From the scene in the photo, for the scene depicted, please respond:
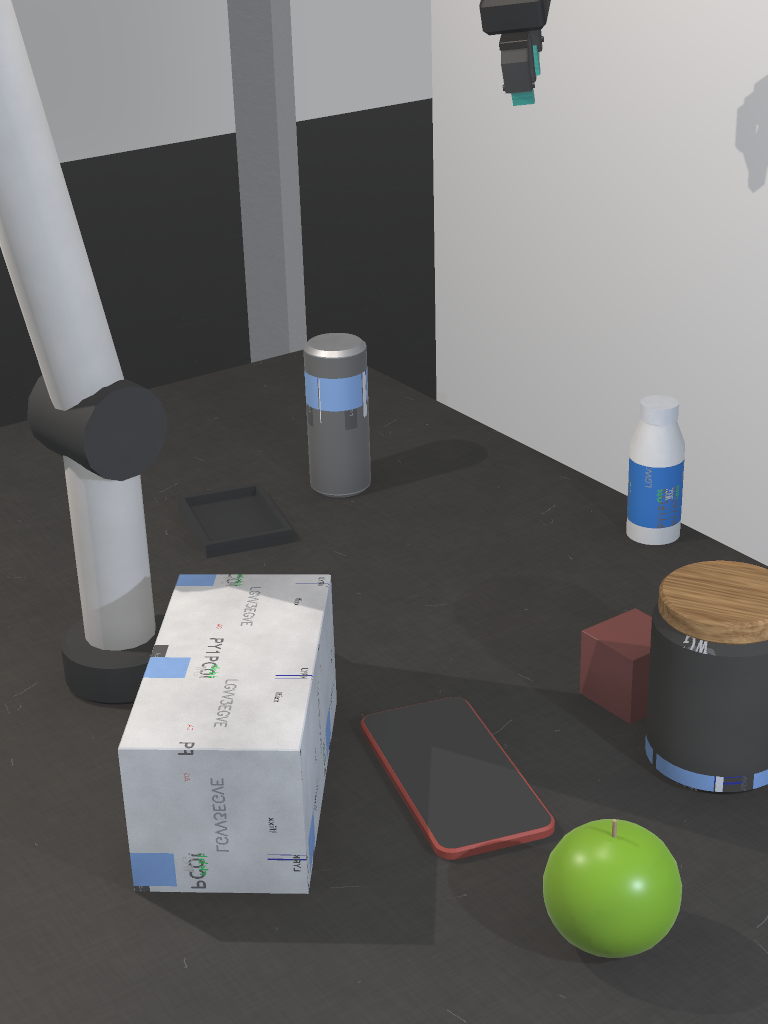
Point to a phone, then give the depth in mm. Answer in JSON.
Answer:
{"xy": [456, 778], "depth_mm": 1021}

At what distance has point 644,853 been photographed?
0.859 metres

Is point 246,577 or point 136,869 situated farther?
point 246,577

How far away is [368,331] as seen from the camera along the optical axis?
406.2 cm

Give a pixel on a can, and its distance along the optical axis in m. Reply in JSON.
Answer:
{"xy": [337, 414], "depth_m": 1.375}

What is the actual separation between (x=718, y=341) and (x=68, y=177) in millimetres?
4379

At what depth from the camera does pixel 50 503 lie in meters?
1.418

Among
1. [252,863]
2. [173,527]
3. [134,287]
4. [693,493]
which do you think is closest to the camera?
[252,863]

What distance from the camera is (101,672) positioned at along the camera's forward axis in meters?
1.109

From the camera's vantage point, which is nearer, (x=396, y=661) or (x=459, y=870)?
(x=459, y=870)

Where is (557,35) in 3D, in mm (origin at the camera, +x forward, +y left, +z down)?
(1552, -164, -451)

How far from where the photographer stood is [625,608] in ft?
4.020

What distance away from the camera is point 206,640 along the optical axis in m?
1.002

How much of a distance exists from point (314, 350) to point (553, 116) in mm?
404

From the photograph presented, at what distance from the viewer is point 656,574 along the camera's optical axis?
127.2 cm

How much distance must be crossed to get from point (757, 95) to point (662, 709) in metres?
0.607

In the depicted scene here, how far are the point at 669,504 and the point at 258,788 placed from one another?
520 millimetres

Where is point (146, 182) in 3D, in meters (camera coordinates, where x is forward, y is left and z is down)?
(5.439, 0.788, -1.094)

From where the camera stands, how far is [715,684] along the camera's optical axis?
973 millimetres
